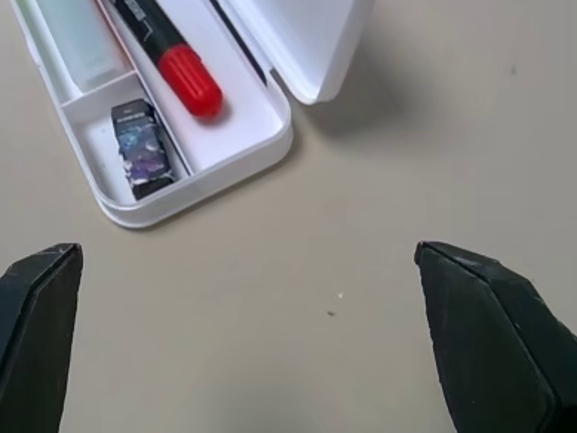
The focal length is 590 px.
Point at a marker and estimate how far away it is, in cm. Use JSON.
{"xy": [175, 60], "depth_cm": 24.9}
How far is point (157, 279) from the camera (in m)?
0.225
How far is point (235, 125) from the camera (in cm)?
24.2
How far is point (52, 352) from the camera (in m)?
0.104
